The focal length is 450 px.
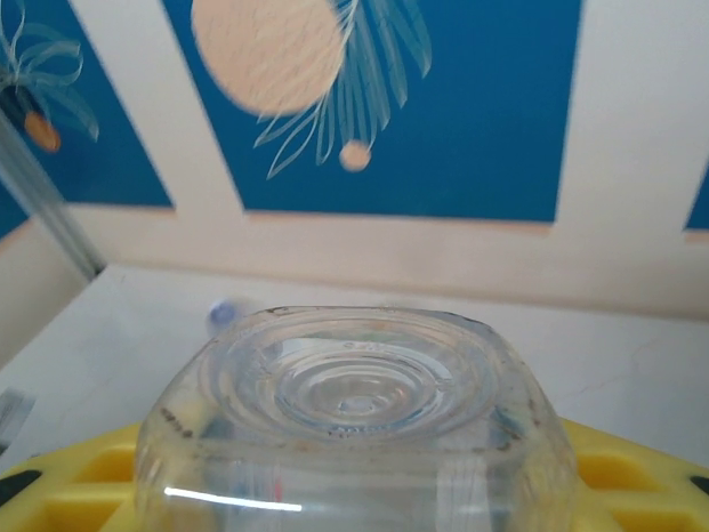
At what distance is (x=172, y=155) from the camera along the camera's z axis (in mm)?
623

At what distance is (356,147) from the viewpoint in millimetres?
522

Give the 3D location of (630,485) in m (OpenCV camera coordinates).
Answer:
(0.039, 0.031, 0.063)

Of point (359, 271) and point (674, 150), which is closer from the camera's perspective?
point (674, 150)

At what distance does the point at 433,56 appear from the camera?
1.405ft

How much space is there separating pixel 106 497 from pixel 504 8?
0.443m

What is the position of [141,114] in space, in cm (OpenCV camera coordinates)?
(-28.3, -20.1, 59.0)

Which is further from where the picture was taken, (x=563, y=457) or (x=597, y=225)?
(x=597, y=225)

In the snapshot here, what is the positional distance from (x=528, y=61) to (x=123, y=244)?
71.3 cm

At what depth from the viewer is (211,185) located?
63.6 centimetres

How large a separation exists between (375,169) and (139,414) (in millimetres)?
427

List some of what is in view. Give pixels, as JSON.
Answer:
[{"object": "clear squarish bottle", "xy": [357, 414]}]

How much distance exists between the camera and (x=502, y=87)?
42.8 centimetres

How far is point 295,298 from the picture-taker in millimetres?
681

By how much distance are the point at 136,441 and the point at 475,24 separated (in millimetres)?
434

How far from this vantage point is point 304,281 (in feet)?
2.321

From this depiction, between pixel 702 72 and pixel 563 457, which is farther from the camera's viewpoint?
pixel 702 72

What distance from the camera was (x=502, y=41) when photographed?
15.81 inches
